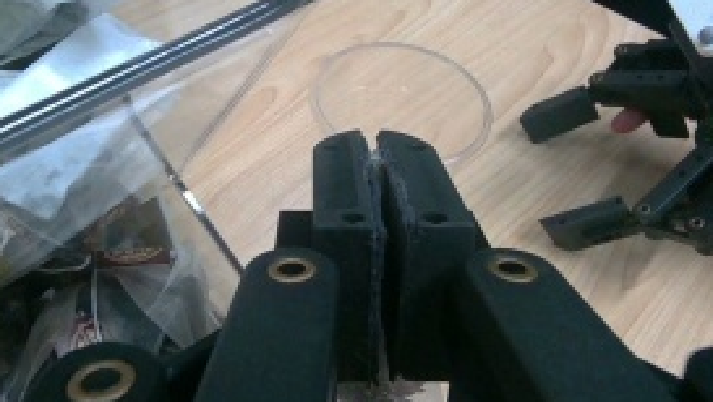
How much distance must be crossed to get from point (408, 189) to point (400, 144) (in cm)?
2.0

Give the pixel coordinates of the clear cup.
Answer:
[403, 105]

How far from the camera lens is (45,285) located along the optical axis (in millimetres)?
153

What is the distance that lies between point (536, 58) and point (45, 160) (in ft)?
1.236

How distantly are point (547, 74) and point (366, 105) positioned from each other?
19.6 centimetres

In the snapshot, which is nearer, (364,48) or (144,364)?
(144,364)

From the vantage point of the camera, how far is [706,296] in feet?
0.976

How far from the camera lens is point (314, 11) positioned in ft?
1.334

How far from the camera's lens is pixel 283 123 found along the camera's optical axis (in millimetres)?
333

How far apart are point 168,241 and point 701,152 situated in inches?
9.29

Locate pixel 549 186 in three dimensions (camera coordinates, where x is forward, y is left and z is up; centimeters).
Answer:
(33.0, -10.9, 0.9)

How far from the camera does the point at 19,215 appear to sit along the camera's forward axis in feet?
0.283

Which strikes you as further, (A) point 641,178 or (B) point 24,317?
(A) point 641,178

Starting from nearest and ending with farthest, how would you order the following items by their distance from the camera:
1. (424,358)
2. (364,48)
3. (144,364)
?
(144,364), (424,358), (364,48)

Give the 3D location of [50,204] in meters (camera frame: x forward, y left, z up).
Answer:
(0.088, 0.049, -0.001)

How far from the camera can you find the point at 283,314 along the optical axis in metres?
0.066

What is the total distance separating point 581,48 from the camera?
16.58 inches

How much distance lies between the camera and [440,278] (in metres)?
0.082
